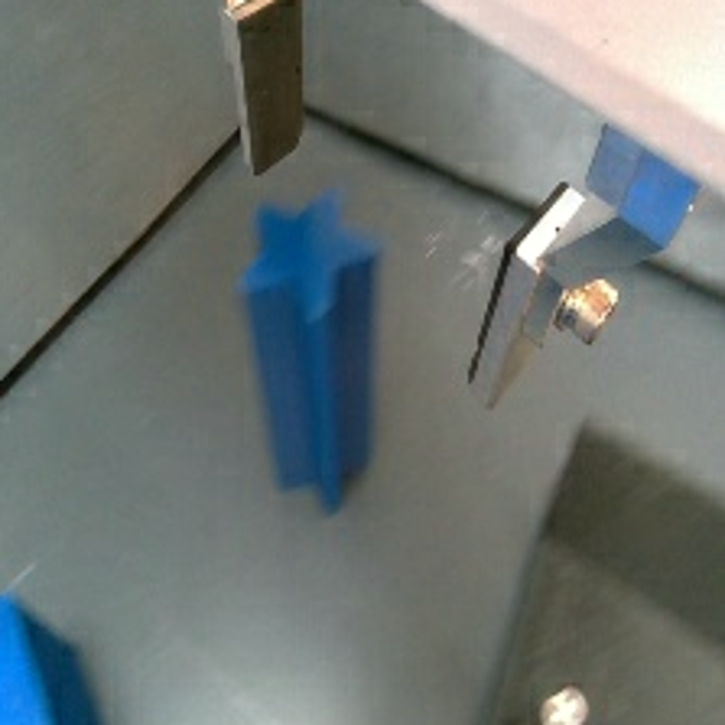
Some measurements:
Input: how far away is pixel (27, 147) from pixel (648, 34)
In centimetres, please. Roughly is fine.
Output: approximately 29 centimetres
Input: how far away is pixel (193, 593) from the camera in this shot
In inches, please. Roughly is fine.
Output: approximately 8 inches
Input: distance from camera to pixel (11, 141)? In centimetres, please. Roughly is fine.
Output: approximately 25 centimetres
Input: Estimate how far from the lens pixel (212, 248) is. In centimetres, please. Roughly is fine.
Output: approximately 30 centimetres
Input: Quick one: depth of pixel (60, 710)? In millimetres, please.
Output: approximately 151 millimetres
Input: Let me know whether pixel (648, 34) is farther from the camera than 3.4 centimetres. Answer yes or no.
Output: yes
